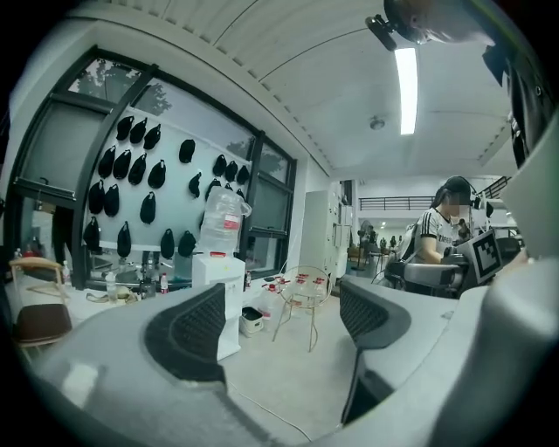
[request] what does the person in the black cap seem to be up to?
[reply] they seem to be working with some equipment in front of them.
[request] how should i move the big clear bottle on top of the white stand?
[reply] keep it upright, with both hands
[request] How far apart, point to point, are the spot at pixel (225, 158) and the spot at pixel (294, 302)? Give it in meters. Tell me briefly.
[reply] Roughly 2.00m.
[request] Between the spot at pixel (323, 281) and the dispenser at (231, 304), how far is it? Give it in meters. Tell me briefly.
[reply] roughly 1.35m
[request] Depth to the dispenser at (231, 304), please. Give it in meters. Tell me briefly.
[reply] Approximately 0.86m.
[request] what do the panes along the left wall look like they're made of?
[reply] they look like glass set in dark frames.
